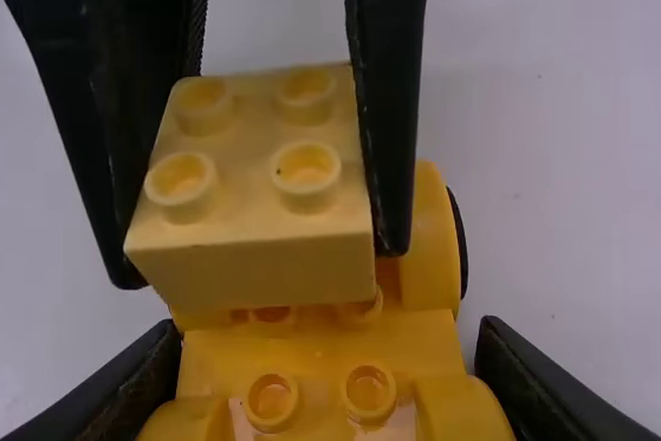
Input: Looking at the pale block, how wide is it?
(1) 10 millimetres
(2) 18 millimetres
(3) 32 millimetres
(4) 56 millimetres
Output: 3
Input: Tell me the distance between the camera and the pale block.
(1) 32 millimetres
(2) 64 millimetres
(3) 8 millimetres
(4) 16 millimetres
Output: 2
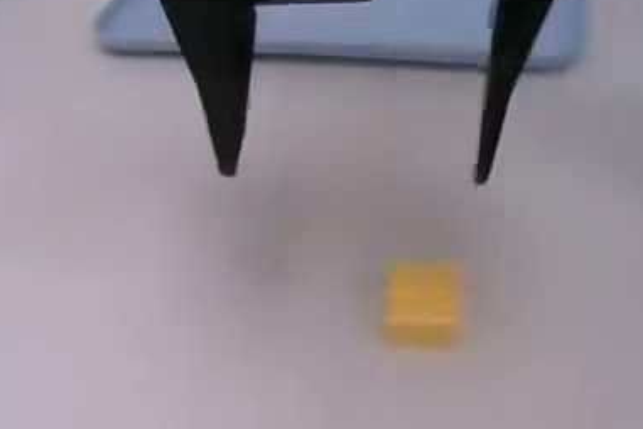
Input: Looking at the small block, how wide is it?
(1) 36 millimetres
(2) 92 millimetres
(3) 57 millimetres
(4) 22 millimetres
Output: 1
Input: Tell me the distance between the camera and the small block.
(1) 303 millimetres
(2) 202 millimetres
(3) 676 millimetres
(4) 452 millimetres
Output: 1
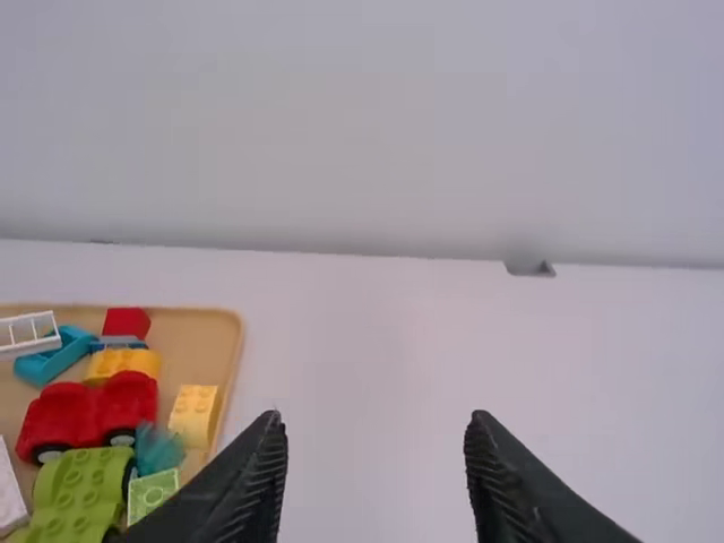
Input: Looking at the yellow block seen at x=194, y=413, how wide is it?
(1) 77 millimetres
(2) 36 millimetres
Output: 2
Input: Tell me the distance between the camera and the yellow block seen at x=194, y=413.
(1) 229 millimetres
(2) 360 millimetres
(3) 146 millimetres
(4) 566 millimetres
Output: 2
